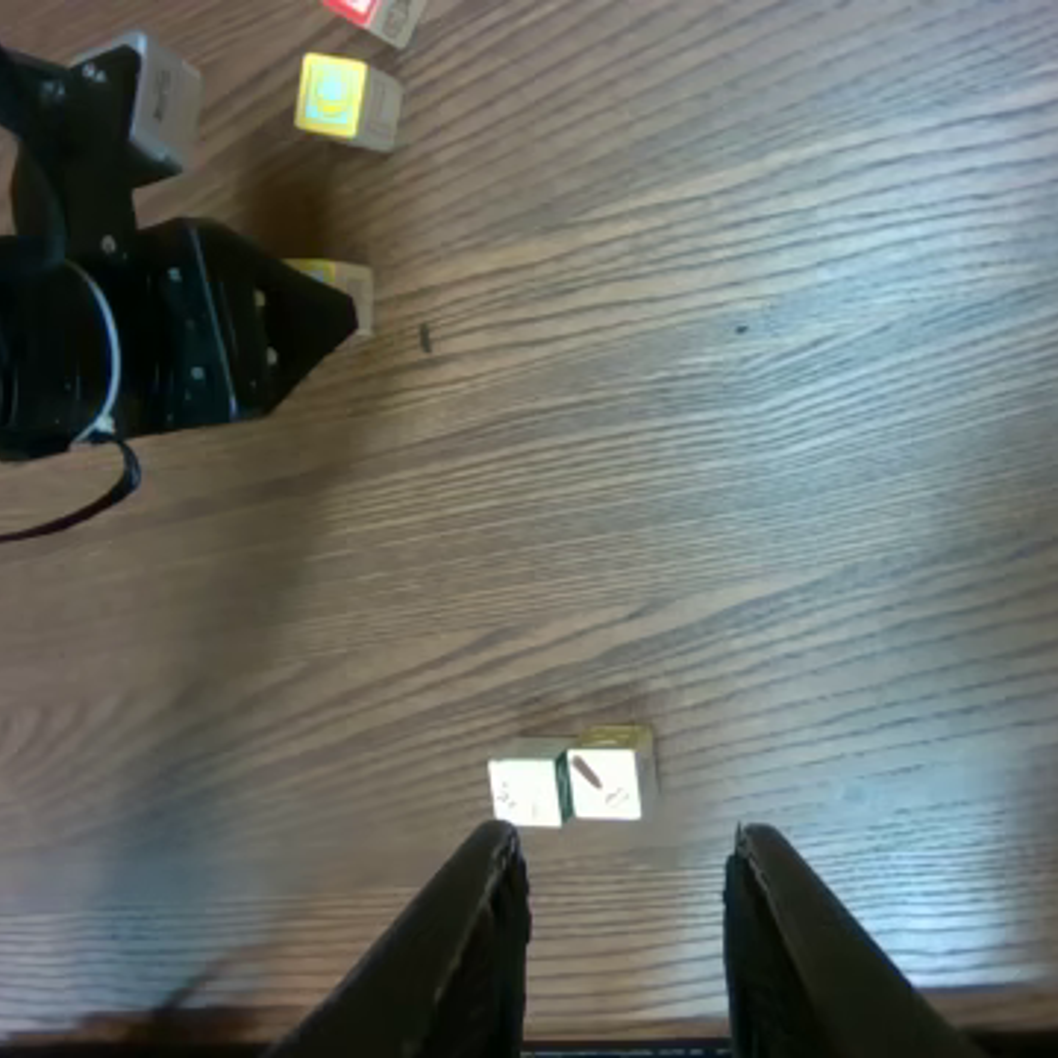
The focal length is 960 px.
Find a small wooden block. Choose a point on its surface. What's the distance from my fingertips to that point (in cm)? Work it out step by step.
Where the fingertips would meet: at (618, 875), depth ≈ 9.5 cm
Small wooden block: at (527, 768), depth ≈ 40.8 cm
Ahead = object depth − fingertip depth = 40.8 − 9.5 = 31.3 cm
Right of the fingertips ≈ -4.0 cm
Down from the fingertips ≈ 6.9 cm
Total distance = √(ahead² + right² + down²) = √(31.3² + (-4.0)² + 6.9²) = 32.3 cm
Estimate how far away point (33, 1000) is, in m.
0.575
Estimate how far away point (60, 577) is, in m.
0.514
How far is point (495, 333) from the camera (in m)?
0.414
